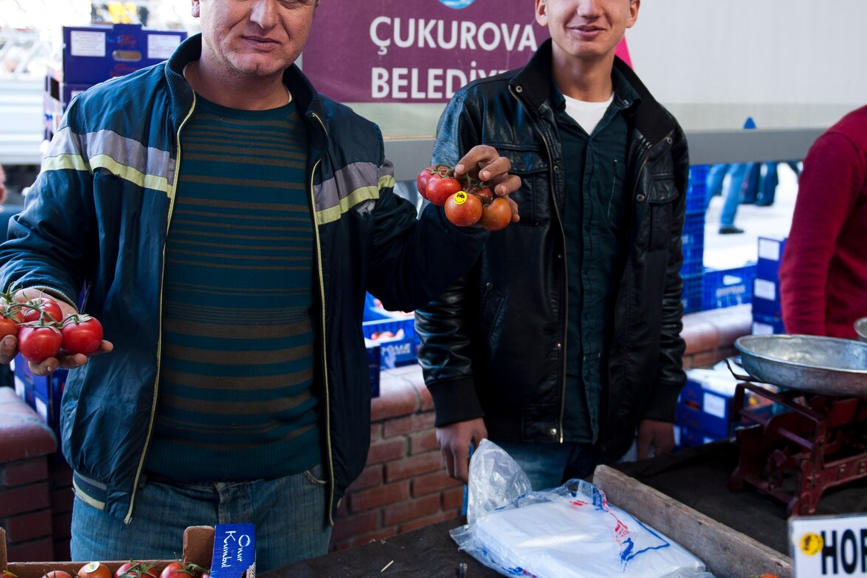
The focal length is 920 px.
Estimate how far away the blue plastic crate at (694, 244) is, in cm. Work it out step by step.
Edges: (693, 216), (692, 273)
Physical span ≈ 30.0 cm
Span in the image = sqrt((693 - 692)^2 + (273 - 216)^2) = 57 px
Depth = focal length * physical span / span in the image = 920 * 30.0 / 57 = 484.2 cm
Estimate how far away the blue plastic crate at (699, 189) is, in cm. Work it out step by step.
Edges: (699, 164), (697, 213)
Physical span ≈ 26.0 cm
Span in the image = sqrt((699 - 697)^2 + (213 - 164)^2) = 49 px
Depth = focal length * physical span / span in the image = 920 * 26.0 / 49 = 488.2 cm
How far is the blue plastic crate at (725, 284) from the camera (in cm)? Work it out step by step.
Edges: (701, 287), (753, 287)
Physical span ≈ 29.2 cm
Span in the image = 753 - 701 = 52 px
Depth = focal length * physical span / span in the image = 920 * 29.2 / 52 = 516.6 cm
